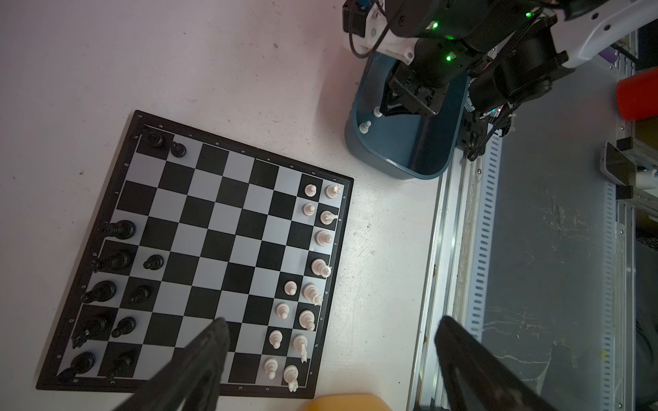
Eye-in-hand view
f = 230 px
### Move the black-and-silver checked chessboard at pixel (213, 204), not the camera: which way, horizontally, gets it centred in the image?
Right

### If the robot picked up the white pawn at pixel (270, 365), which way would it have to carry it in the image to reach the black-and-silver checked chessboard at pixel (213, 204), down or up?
Up

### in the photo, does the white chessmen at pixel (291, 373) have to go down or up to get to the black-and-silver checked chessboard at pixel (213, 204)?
Up

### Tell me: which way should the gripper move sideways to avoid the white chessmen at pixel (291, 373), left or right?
Right

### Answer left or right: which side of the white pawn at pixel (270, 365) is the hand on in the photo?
Right

